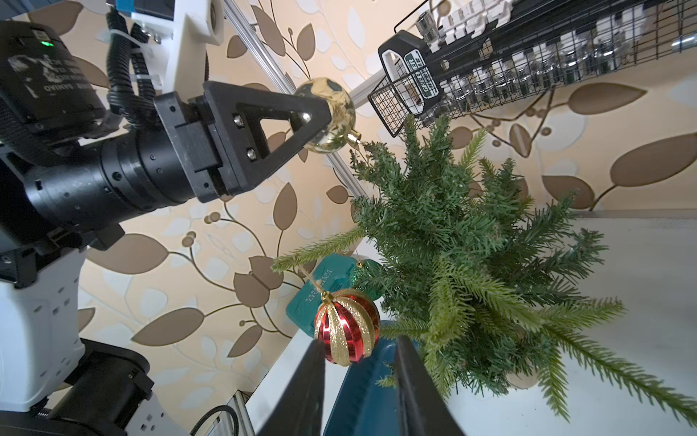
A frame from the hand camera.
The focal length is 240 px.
The z-distance from the camera to the shiny gold bauble @ column 334, row 115 is 0.20 m.
When pixel column 105, row 390 and pixel column 490, row 382 are compared by distance to the camera, the closer is pixel column 490, row 382.
From the look of it, pixel column 308, row 255 is 0.25 m from the camera.
Weighing pixel column 305, row 88 against pixel column 342, row 348 for camera distance, the nearer is pixel column 305, row 88.
Looking through the camera, pixel column 577, row 57 is about 0.25 m away.
Seen from the camera, pixel column 166, row 57 lies at a depth of 0.19 m.
